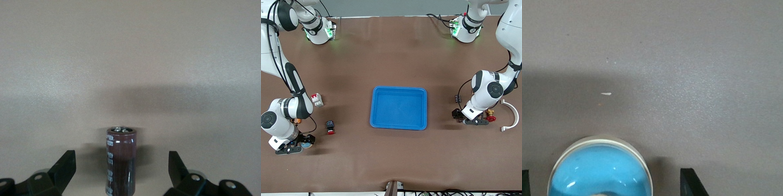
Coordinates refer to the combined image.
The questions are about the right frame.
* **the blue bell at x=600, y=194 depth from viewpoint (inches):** 5
